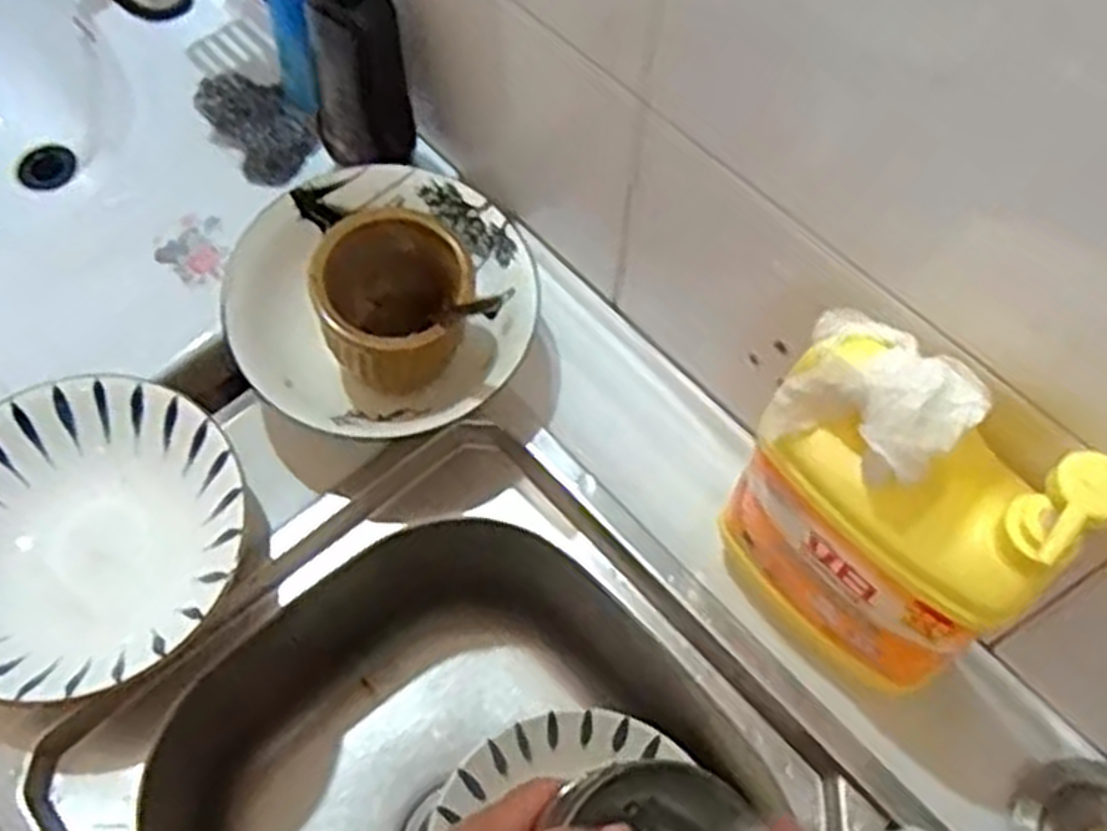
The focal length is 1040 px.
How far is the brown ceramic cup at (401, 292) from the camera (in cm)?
66.2
